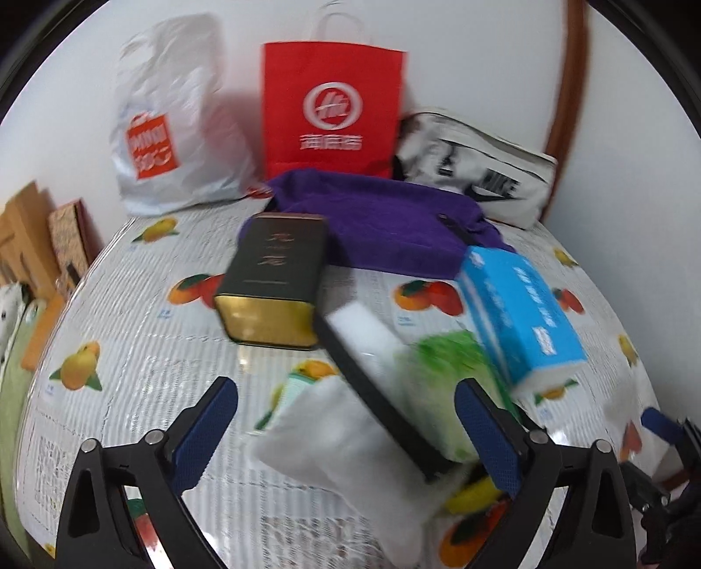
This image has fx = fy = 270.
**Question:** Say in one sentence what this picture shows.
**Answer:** A black gripper with blue pads is over a fruit-patterned tablecloth scattered with bags, packs and a purple cloth.

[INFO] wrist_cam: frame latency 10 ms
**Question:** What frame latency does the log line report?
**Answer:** 10 ms

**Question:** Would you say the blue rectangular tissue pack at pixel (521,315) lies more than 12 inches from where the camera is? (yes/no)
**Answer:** No

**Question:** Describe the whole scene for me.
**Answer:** A table with a fruit-patterned cover holds a folded purple cloth, a dark box with gold sides, a blue pack and some white and green items near the gripper. Behind them stand a white plastic bag, a red paper bag and a pale Nike bag against a light wall. Black gripper fingers with blue pads reach in from the bottom of the view.

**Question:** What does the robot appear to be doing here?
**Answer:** Handling items on a cluttered table

